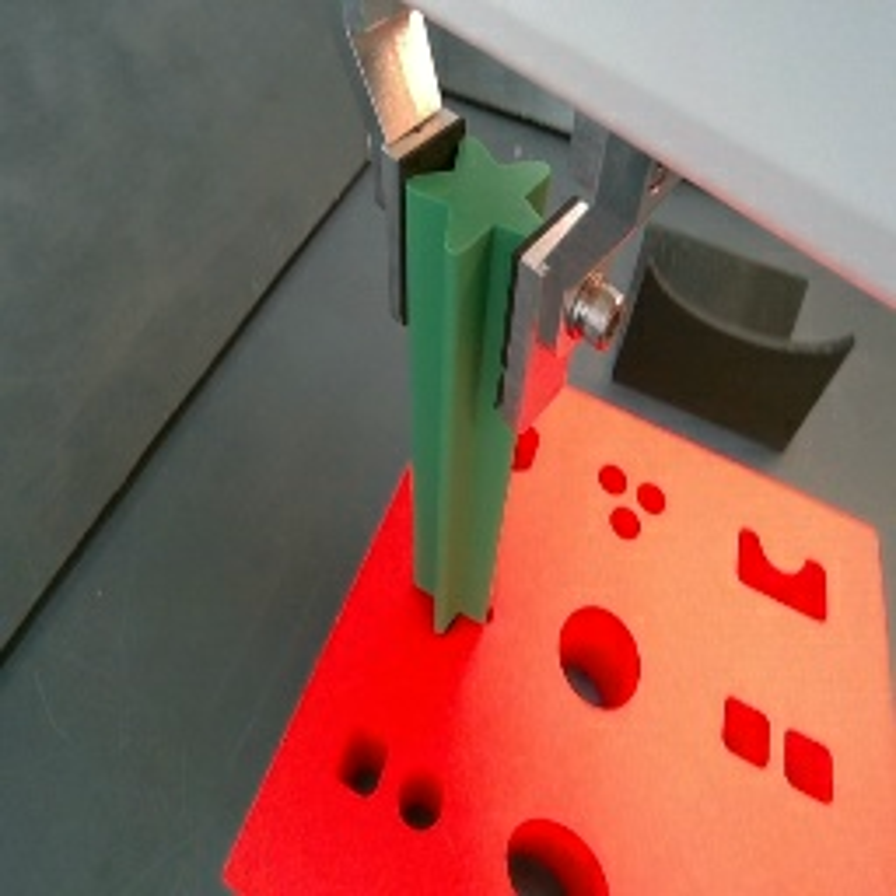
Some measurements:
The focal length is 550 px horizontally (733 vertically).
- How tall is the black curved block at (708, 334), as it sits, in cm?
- 6.6 centimeters
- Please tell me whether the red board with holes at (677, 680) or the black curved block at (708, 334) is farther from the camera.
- the black curved block
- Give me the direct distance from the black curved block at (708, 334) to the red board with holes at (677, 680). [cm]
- 17.8 centimeters
